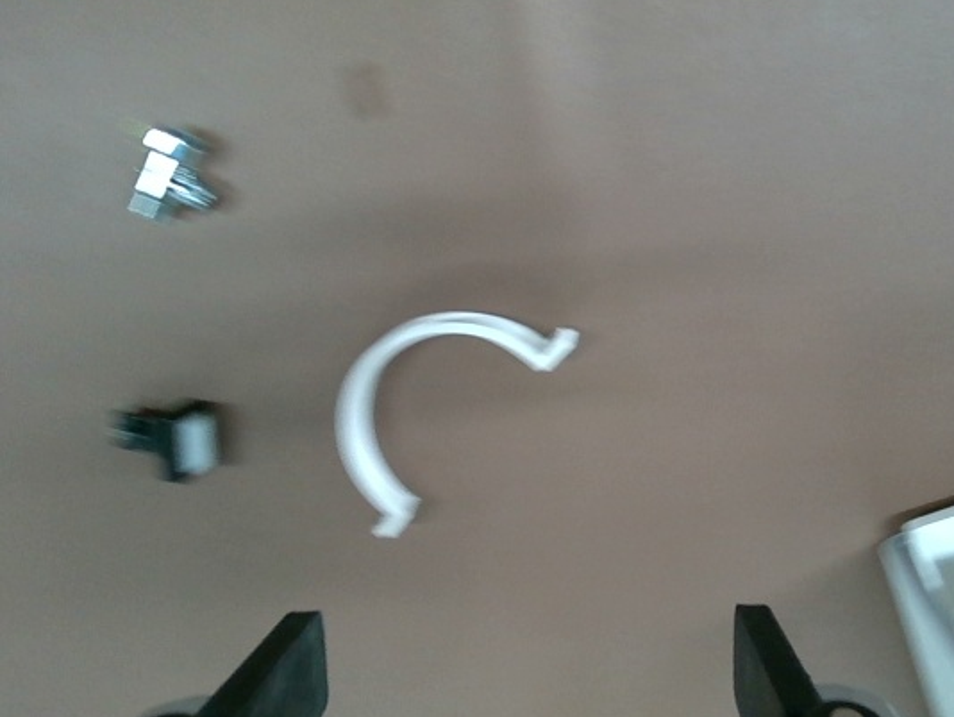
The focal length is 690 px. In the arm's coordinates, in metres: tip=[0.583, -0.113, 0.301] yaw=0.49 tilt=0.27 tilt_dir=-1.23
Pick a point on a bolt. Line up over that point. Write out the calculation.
Bolt: at (170, 174)
Going straight down, the gripper lands at: (578, 293)
Offset right in the image ≈ -0.248 m
Offset up in the image ≈ 0.081 m
Image right, in the arm's axes = (cos(yaw), sin(yaw)) = (cos(0.49), sin(0.49)) = (0.882, 0.471)
Image up, in the arm's axes = (-sin(yaw), cos(yaw)) = (-0.471, 0.882)
Move = offset right × image right + offset up × image up = -0.248 × (0.882, 0.471) + 0.081 × (-0.471, 0.882) = (-0.257, -0.045) m
New position = tip + move = (0.583, -0.113) + (-0.257, -0.045) = (0.326, -0.158) m
Distance to move = √((-0.257)² + (-0.045)²) = 0.261 m
Lined up to begin with (within 0.02 m)? 0.261 ≥ 0.02, so no
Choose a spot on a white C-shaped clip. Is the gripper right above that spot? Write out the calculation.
White C-shaped clip: at (363, 406)
Going straight down, the gripper lands at: (578, 293)
Offset right in the image ≈ -0.149 m
Offset up in the image ≈ -0.075 m
Image right, in the arm's axes = (cos(yaw), sin(yaw)) = (cos(0.49), sin(0.49)) = (0.882, 0.471)
Image up, in the arm's axes = (-sin(yaw), cos(yaw)) = (-0.471, 0.882)
Move = offset right × image right + offset up × image up = -0.149 × (0.882, 0.471) + (-0.075) × (-0.471, 0.882) = (-0.096, -0.136) m
New position = tip + move = (0.583, -0.113) + (-0.096, -0.136) = (0.487, -0.249) m
Distance to move = √((-0.096)² + (-0.136)²) = 0.166 m
Lined up (within 0.02 m)? 0.166 ≥ 0.02, so no
